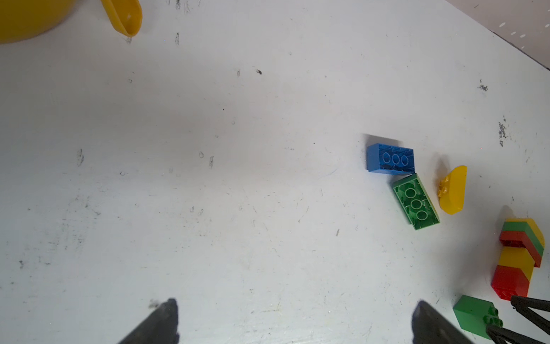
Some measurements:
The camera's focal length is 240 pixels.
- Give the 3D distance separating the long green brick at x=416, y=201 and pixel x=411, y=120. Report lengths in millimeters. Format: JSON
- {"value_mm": 122}
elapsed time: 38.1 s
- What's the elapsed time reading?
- 38.1 s
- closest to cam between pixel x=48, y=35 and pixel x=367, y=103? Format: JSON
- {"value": "pixel x=48, y=35"}
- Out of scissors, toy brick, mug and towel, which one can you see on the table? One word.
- Brick
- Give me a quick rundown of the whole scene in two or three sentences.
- A scuffed white surface has toy bricks on its right side, including a blue one, green ones, a yellow piece and a few red, yellow and green ones clustered near the right edge. Part of a yellow object and a yellow scoop-like piece show at the top left. Dark gripper parts are visible along the bottom, and thin black prongs come in at the lower right.
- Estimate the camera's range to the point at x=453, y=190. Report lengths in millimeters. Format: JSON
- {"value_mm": 320}
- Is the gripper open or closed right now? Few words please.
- Open, fingers wide apart
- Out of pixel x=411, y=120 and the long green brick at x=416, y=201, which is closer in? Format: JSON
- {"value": "long green brick at x=416, y=201"}
